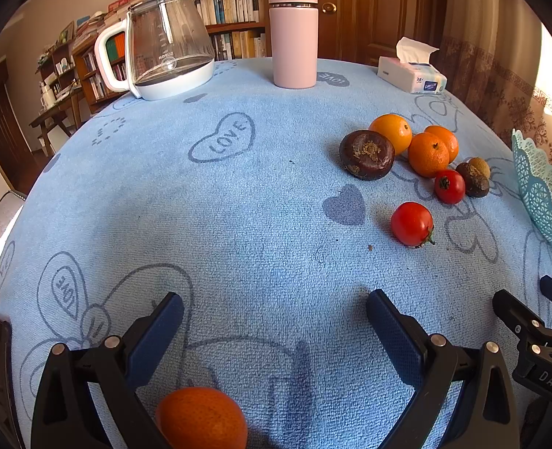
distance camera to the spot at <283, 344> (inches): 3.7
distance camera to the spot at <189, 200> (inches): 5.9
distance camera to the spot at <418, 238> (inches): 4.4
